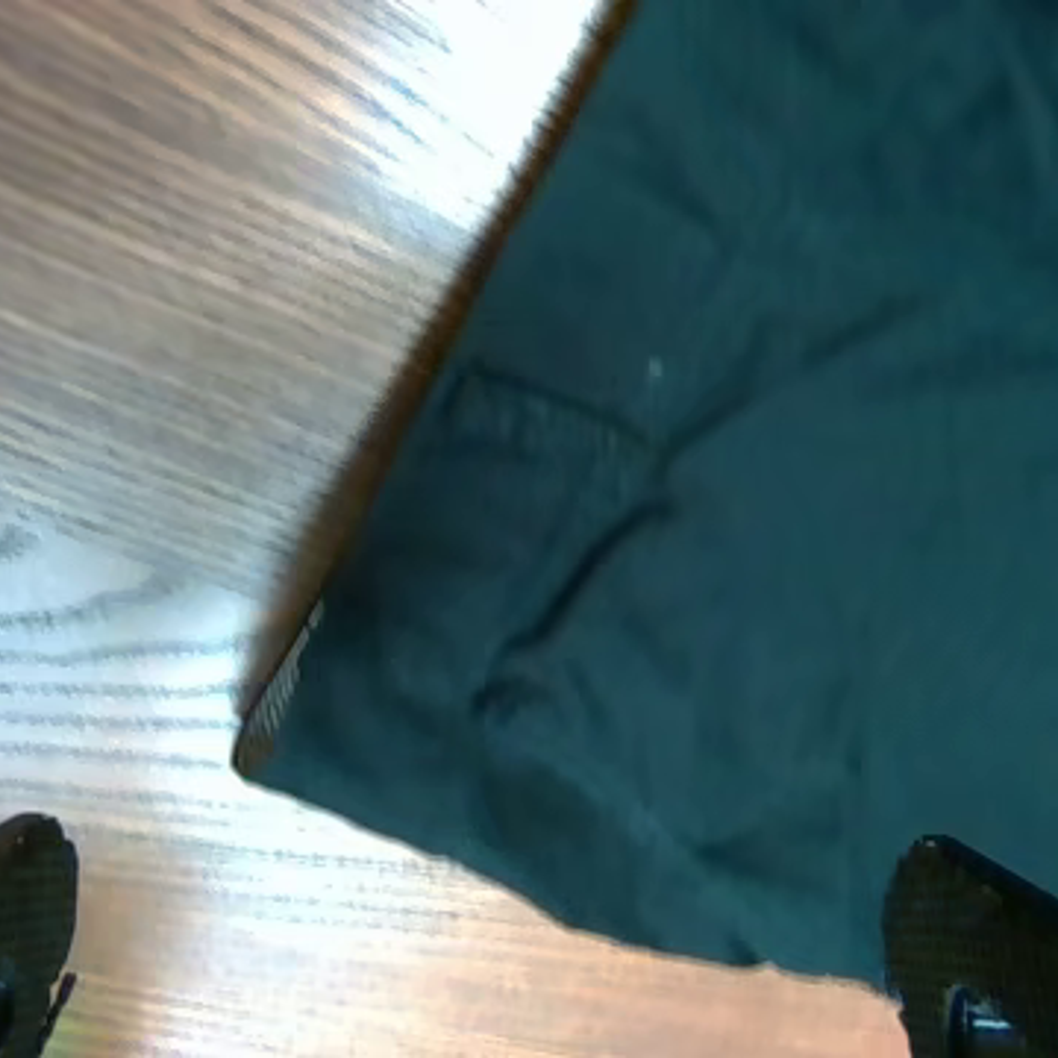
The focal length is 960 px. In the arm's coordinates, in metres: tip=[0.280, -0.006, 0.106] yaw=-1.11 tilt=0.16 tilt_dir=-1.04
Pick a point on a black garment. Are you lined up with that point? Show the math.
Black garment: pixel (891, 539)
Spot straight below the gripper: (398, 467)
Error right in the image: about 0.115 m
Error up in the image: about -0.026 m
Image right, in the arm's axes = (cos(yaw), sin(yaw)) = (cos(-1.11), sin(-1.11)) = (0.445, -0.896)
Image up, in the arm's axes = (-sin(yaw), cos(yaw)) = (0.896, 0.445)
Move = error right * image right + error up * image up = 0.115 * (0.445, -0.896) + (-0.026) * (0.896, 0.445) = (0.028, -0.115) m
New position = tip + move = (0.280, -0.006) + (0.028, -0.115) = (0.308, -0.121) m
Distance to move = sqrt(0.028^2 + (-0.115)^2) = 0.118 m
Lined up (within 0.02 m)? 0.118 >= 0.02, so no
